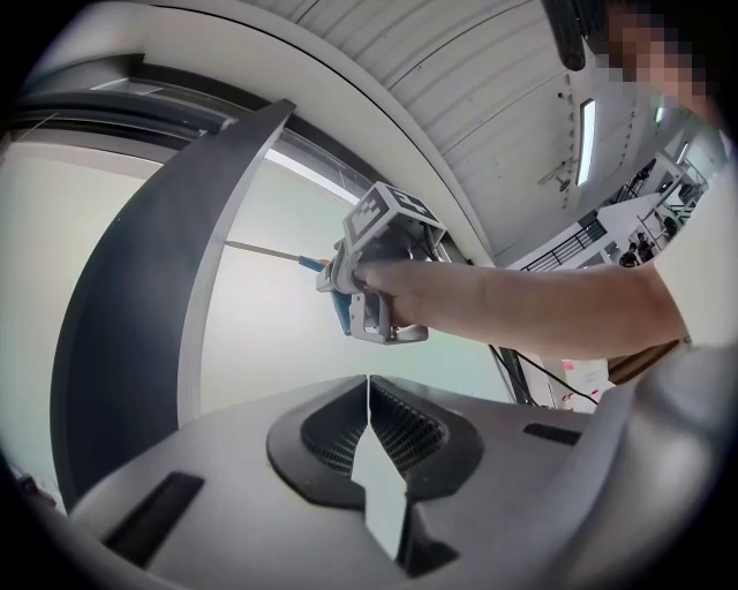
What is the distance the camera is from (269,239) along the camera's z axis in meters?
0.294

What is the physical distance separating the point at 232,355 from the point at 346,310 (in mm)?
156

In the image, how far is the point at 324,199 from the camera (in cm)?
50.5

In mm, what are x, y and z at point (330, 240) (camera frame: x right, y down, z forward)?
(-89, -132, 423)

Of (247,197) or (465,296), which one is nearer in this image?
(465,296)

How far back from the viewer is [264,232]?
0.294 meters

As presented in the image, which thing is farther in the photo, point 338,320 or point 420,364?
point 420,364

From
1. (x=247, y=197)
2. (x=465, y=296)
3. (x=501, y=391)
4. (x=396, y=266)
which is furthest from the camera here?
(x=501, y=391)

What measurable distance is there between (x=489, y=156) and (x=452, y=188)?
0.579m

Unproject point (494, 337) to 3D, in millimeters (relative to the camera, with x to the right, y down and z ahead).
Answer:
(102, 35, 119)

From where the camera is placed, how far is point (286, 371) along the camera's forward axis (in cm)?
21.0

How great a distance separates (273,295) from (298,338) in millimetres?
76

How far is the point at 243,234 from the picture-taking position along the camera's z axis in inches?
10.24

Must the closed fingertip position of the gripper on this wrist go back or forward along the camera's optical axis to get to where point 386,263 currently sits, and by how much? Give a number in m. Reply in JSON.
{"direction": "forward", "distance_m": 0.065}

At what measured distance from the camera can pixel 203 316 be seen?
0.164 metres

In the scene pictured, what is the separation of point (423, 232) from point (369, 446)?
313mm

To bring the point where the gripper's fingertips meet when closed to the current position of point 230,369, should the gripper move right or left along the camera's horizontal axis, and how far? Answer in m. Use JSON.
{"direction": "left", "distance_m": 0.167}

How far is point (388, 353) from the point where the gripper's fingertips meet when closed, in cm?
26.5

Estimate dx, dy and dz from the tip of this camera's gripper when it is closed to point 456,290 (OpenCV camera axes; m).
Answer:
(0.063, -0.055, 0.019)

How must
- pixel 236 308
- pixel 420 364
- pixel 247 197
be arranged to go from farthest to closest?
pixel 420 364 > pixel 247 197 > pixel 236 308

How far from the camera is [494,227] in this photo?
215.9cm

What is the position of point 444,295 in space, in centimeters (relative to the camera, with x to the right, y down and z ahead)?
(6.3, 0.2, 13.4)

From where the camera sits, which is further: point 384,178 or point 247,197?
point 384,178

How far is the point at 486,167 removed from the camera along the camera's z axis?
4.319ft

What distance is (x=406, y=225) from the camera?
0.159m

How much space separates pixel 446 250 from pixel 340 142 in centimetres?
131.4

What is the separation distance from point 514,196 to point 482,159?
0.892 meters
